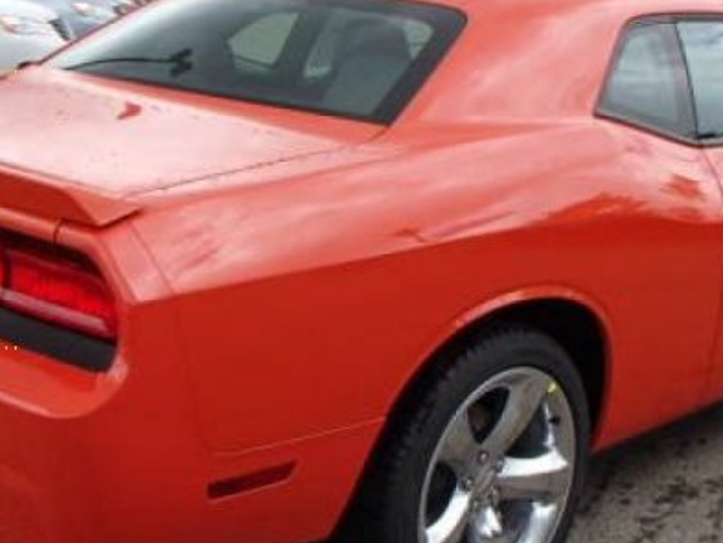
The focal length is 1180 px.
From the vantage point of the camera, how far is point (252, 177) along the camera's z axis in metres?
2.32

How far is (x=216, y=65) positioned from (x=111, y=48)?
19.2 inches

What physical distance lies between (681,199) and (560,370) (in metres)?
0.62

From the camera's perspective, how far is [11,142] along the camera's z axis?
252 centimetres

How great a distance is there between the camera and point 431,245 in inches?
95.5

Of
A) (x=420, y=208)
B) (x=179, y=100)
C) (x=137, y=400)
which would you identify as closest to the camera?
(x=137, y=400)

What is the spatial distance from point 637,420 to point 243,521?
130 cm

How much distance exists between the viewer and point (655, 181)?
300cm

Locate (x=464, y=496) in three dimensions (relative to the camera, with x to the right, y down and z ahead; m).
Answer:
(0.23, 0.51, 2.67)

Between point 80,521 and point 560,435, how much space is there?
4.09 ft

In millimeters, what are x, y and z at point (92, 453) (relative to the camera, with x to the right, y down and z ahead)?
(-460, 312, 2025)

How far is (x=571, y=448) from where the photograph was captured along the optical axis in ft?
9.45

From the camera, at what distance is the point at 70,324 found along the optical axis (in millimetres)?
2128

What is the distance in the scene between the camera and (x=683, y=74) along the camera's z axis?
10.9 feet

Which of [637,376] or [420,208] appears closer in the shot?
[420,208]

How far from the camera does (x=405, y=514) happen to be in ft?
8.13

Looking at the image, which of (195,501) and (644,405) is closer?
(195,501)

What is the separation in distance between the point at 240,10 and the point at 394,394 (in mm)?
1546

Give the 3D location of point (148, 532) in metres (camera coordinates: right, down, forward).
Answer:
(-0.38, 0.47, 2.14)

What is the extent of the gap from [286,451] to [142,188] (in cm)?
57

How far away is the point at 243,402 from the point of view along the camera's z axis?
2.16 meters

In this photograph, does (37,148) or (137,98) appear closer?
(37,148)

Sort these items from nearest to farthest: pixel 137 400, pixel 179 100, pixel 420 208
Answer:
pixel 137 400 → pixel 420 208 → pixel 179 100
